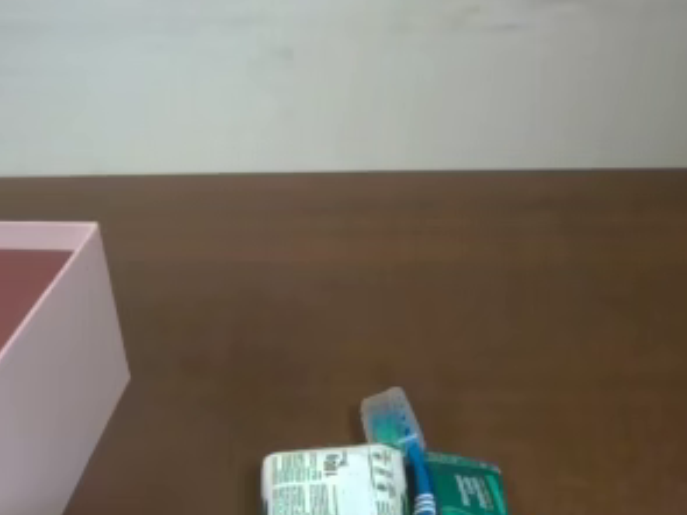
Q1. Could you estimate how far the spot at (136, 227) is from the camera? A rough figure will do.
A1. Approximately 56 cm.

Q2. Please verify whether the lens is less than 30 cm from the spot at (448, 304).
A2. No.

Q3. Where along the depth axis is the spot at (585, 350), counting from the camera? A rough figure will do.
A3. Approximately 41 cm.

Q4. Need the closer of the spot at (601, 259) and the spot at (110, 52) to the camera.
A4. Should be the spot at (601, 259).

Q5. How much more distant than the spot at (541, 231) is the spot at (133, 187)? A rough figure will do.
A5. I'd say 9 cm.

